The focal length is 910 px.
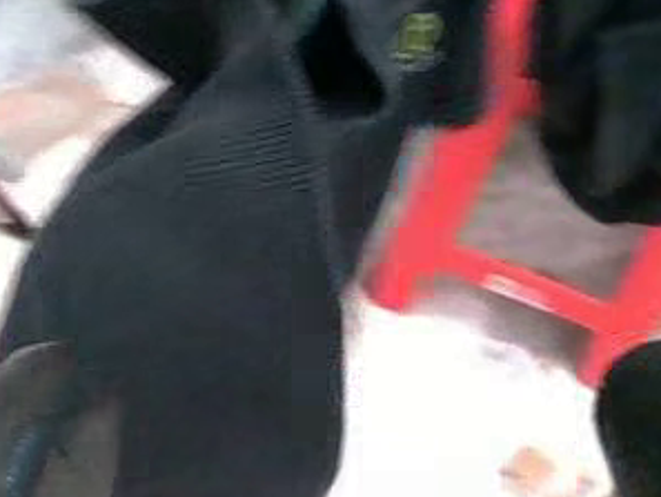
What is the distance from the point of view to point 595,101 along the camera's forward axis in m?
0.80

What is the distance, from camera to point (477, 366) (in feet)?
3.52

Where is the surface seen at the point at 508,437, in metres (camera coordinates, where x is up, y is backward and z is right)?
(-0.215, -1.013, 0.202)

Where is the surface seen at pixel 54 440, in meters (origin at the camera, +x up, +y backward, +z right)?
(-0.016, -0.074, -0.023)

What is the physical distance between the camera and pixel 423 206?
3.394 ft

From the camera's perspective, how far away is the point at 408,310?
113.6cm

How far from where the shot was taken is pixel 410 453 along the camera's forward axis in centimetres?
99.5

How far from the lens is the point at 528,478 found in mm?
982

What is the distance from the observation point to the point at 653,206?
771mm

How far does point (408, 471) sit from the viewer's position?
982mm

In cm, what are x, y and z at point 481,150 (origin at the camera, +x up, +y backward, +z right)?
(10.2, -97.8, 16.1)

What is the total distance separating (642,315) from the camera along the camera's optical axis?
96.3cm
